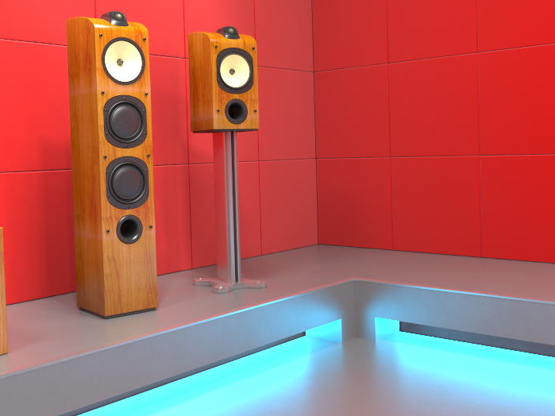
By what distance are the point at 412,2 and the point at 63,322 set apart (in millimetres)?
2370

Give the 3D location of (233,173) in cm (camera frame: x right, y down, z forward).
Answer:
(-18, -14, 285)

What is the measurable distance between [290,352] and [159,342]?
30.6 inches

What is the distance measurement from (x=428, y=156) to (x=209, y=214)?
1.16m

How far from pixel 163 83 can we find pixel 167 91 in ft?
0.14

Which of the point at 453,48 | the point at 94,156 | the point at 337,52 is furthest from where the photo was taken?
the point at 337,52

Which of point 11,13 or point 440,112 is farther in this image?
point 440,112

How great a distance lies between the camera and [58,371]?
6.32 ft

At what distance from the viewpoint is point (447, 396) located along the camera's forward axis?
230 cm

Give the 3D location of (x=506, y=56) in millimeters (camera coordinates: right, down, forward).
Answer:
(1079, -714, 3313)

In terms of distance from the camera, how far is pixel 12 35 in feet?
8.59

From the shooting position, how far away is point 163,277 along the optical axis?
10.4ft

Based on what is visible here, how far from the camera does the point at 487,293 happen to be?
104 inches

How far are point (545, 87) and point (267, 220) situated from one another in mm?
1524

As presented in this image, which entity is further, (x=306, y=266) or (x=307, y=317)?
(x=306, y=266)

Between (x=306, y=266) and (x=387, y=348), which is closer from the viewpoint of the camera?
(x=387, y=348)

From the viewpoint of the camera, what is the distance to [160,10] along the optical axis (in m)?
3.16

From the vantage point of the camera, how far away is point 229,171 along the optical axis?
2.83 m

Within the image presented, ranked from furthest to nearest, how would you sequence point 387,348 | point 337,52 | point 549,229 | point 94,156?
point 337,52, point 549,229, point 387,348, point 94,156

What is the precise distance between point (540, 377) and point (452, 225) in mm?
1208

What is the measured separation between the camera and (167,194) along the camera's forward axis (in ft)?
10.6

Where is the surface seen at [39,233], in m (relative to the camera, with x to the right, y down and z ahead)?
(-0.93, 0.10, 2.74)

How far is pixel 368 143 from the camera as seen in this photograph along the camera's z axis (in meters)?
3.84
